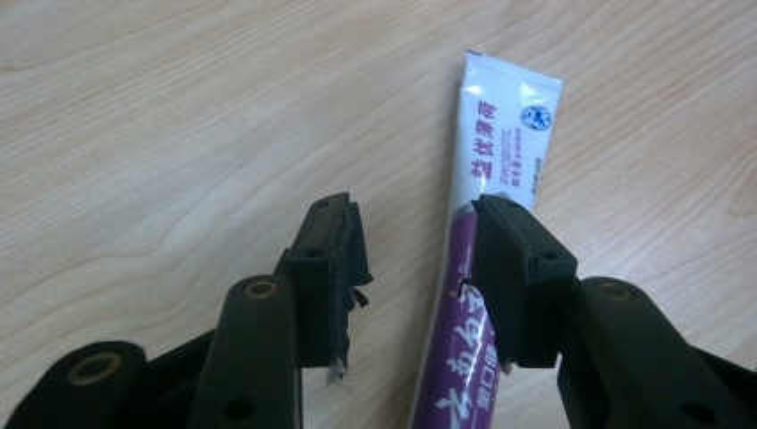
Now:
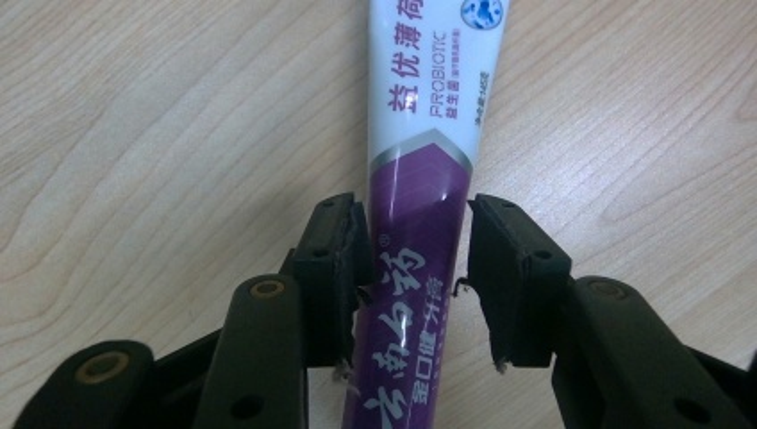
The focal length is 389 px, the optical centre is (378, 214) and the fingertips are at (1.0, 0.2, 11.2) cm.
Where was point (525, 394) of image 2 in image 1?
out of view
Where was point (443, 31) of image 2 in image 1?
[509, 128]
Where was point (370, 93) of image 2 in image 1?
[455, 165]
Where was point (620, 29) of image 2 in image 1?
[635, 140]
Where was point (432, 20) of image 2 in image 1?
[502, 120]
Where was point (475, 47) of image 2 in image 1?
[532, 141]
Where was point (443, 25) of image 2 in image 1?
[509, 124]
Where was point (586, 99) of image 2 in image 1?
[611, 187]
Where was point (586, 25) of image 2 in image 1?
[610, 135]
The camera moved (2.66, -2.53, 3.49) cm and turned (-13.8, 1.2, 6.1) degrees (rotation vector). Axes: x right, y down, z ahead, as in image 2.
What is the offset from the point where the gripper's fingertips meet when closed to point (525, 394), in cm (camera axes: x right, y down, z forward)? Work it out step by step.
Match in image 1: out of view, so can't triangulate
Depth by eye: about 14.2 cm
Right of the camera = (x - centre x) * depth / focal length = (525 - 378) * 14.2 / 389 = 5.4 cm
Down from the camera = (y - centre y) * depth / focal length = (394 - 214) * 14.2 / 389 = 6.6 cm
From the fingertips = (right, down, depth) - fingertips = (5.4, 6.6, 14.2) - (1.0, 0.2, 11.2) = (4.4, 6.4, 3.0) cm
If I closed now, would that point be between the fingertips? no
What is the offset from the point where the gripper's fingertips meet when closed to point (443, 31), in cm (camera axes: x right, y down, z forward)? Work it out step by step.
Match in image 1: (509, 128)
Lens distortion: small
Corrected for the turn = (509, 128) rotated by (13.8, -1.2, -6.1) degrees = (496, 8)
Parallax in x = 496 - 443 = 53 px
Pixels from centre = 496 - 378 = 118 px
Depth = (focal length * move right - pixels from centre * move ahead) / parallax = (389 * 2.66 - 118 * 3.49) / 53 = (1034.74 - 411.82) / 53 = 622.92 / 53 = 11.8 cm
Right of the camera = (x - centre x) * depth / focal length = (443 - 378) * 11.8 / 389 = 2.0 cm
Down from the camera = (y - centre y) * depth / focal length = (31 - 214) * 11.8 / 389 = -5.6 cm
From the fingertips = (right, down, depth) - fingertips = (2.0, -5.6, 11.8) - (1.0, 0.2, 11.2) = (1.0, -5.8, 0.6) cm
If I closed now, would that point be between the fingertips? no
